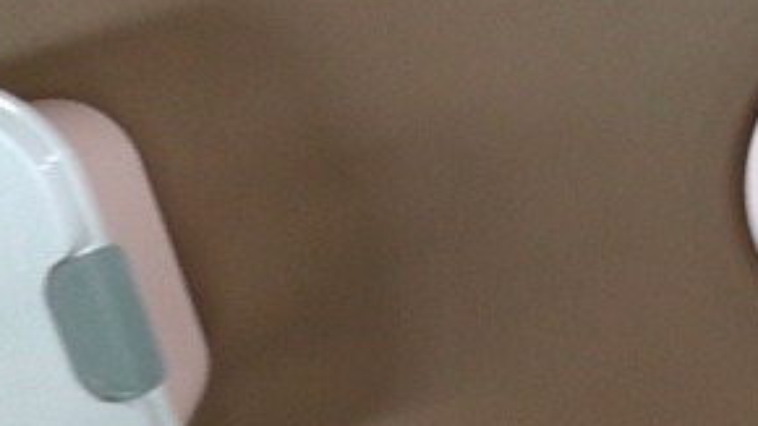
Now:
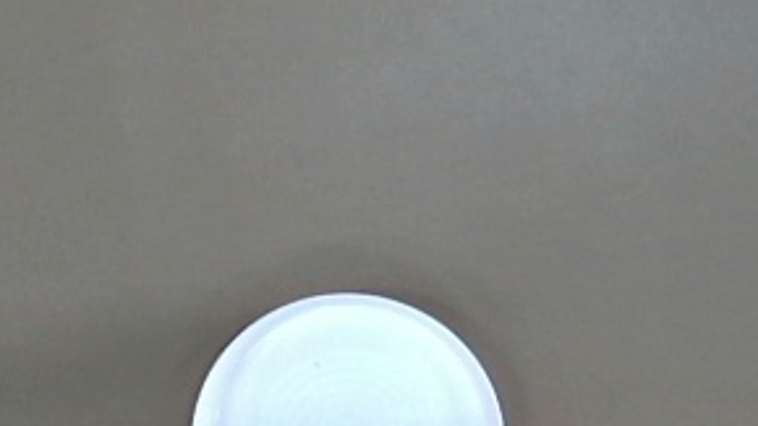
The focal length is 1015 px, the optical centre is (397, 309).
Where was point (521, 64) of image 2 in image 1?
out of view
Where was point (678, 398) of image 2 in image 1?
out of view
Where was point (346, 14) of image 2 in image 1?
out of view
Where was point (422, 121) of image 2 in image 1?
out of view
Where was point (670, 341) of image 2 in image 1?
out of view
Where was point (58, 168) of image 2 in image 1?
out of view
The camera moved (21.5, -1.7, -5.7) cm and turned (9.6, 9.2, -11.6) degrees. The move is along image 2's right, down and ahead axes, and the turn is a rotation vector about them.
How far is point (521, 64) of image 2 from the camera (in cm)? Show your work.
Match in image 1: out of view, so can't triangulate
Estimated depth ≈ 57.9 cm
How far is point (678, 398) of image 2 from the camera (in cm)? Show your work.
Match in image 1: out of view, so can't triangulate
Estimated depth ≈ 60.8 cm
